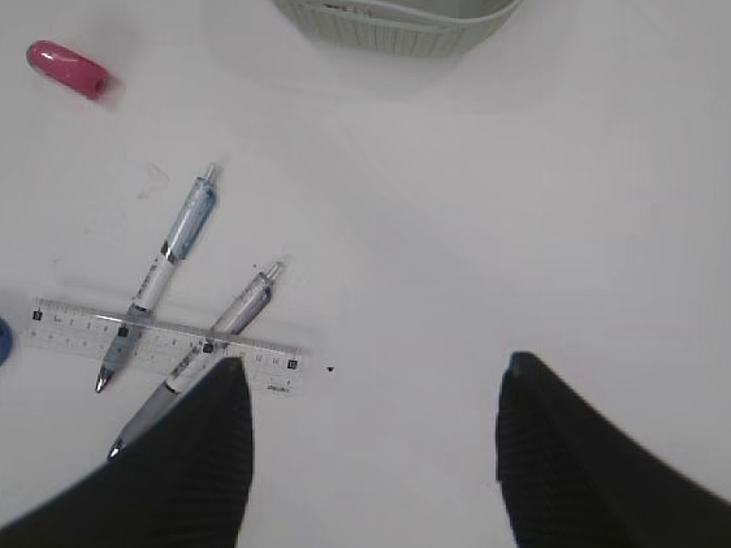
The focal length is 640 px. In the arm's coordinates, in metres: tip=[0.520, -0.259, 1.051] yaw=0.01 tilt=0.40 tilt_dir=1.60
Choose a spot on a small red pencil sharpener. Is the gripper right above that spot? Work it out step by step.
Small red pencil sharpener: at (85, 76)
Spot straight below the gripper: (366, 269)
Gap right in the image ≈ -0.160 m
Gap up in the image ≈ 0.113 m
Image right, in the arm's axes = (cos(yaw), sin(yaw)) = (cos(0.01), sin(0.01)) = (1.000, 0.010)
Image up, in the arm's axes = (-sin(yaw), cos(yaw)) = (-0.010, 1.000)
Move = gap right × image right + gap up × image up = -0.160 × (1.000, 0.010) + 0.113 × (-0.010, 1.000) = (-0.161, 0.111) m
Target = tip + move = (0.520, -0.259) + (-0.161, 0.111) = (0.359, -0.148) m
Length of the move = √((-0.161)² + 0.111²) = 0.196 m
Lined up (within 0.02 m)? 0.196 ≥ 0.02, so no
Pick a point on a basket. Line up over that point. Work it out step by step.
Basket: at (432, 3)
Spot straight below the gripper: (366, 269)
Gap right in the image ≈ 0.042 m
Gap up in the image ≈ 0.165 m
Image right, in the arm's axes = (cos(yaw), sin(yaw)) = (cos(0.01), sin(0.01)) = (1.000, 0.010)
Image up, in the arm's axes = (-sin(yaw), cos(yaw)) = (-0.010, 1.000)
Move = gap right × image right + gap up × image up = 0.042 × (1.000, 0.010) + 0.165 × (-0.010, 1.000) = (0.040, 0.165) m
Target = tip + move = (0.520, -0.259) + (0.040, 0.165) = (0.560, -0.094) m
Length of the move = √(0.040² + 0.165²) = 0.170 m
Lined up already (within 0.02 m)? 0.170 ≥ 0.02, so no
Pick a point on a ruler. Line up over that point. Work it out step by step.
Ruler: at (61, 328)
Spot straight below the gripper: (366, 269)
Gap right in the image ≈ -0.177 m
Gap up in the image ≈ -0.032 m
Image right, in the arm's axes = (cos(yaw), sin(yaw)) = (cos(0.01), sin(0.01)) = (1.000, 0.010)
Image up, in the arm's axes = (-sin(yaw), cos(yaw)) = (-0.010, 1.000)
Move = gap right × image right + gap up × image up = -0.177 × (1.000, 0.010) + (-0.032) × (-0.010, 1.000) = (-0.177, -0.034) m
Target = tip + move = (0.520, -0.259) + (-0.177, -0.034) = (0.343, -0.293) m
Length of the move = √((-0.177)² + (-0.034)²) = 0.180 m
Lined up already (within 0.02 m)? 0.180 ≥ 0.02, so no
